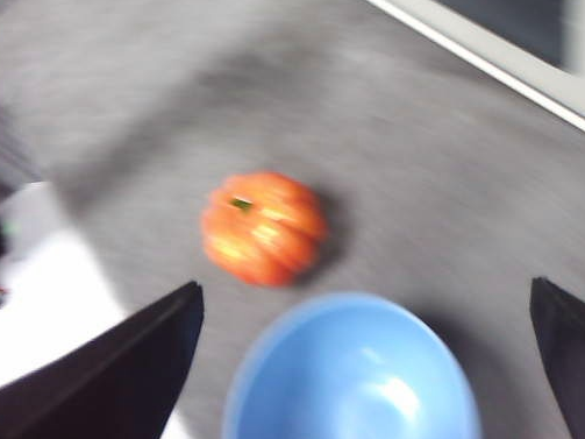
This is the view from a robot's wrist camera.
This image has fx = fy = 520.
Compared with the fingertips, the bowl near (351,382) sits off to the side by 1.0 centimeters to the left.
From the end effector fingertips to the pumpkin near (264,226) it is 25.1 centimeters.
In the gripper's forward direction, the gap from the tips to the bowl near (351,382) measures 16.2 centimeters.
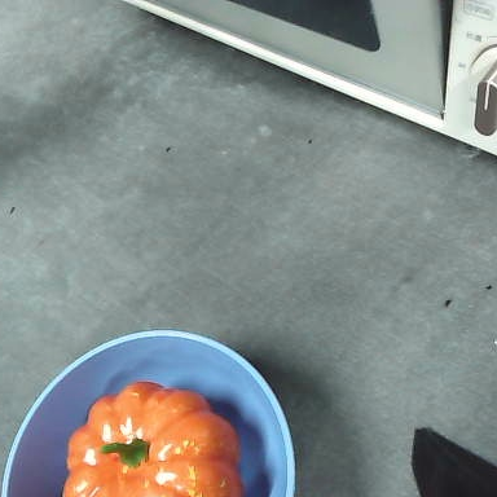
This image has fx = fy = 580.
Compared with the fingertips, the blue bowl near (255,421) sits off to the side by 2.7 centimeters to the right.
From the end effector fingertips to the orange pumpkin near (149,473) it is 13.6 centimeters.
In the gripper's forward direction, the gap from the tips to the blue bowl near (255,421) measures 14.5 centimeters.
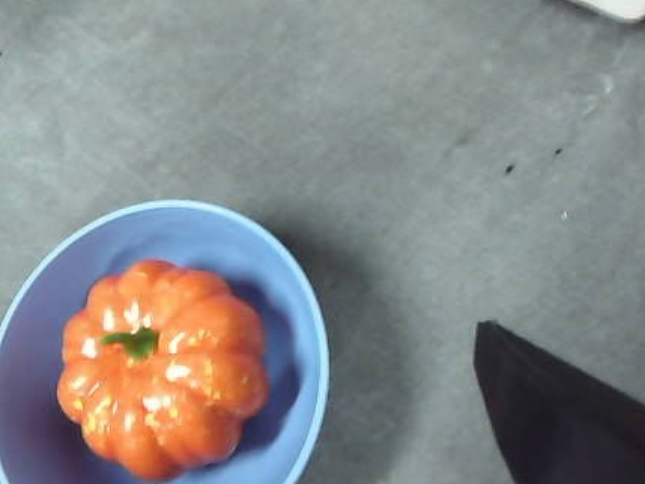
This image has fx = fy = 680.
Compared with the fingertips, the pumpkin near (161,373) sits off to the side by 2.4 centimeters to the left.
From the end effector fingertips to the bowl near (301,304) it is 14.8 centimeters.
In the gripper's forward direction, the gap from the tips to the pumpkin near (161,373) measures 10.1 centimeters.
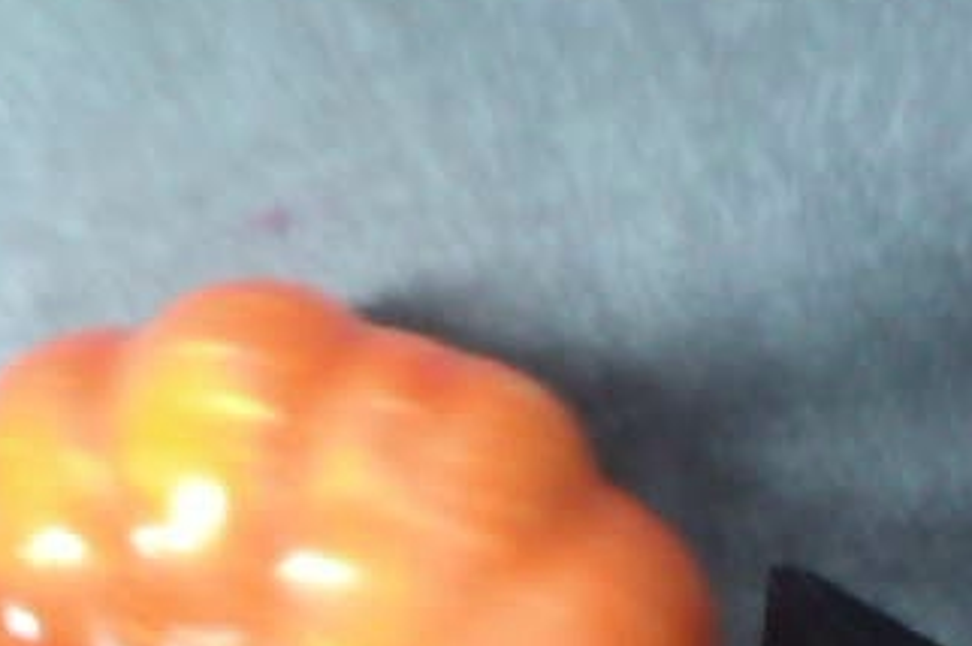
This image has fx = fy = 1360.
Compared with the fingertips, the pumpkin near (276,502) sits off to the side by 0.3 centimeters to the left.
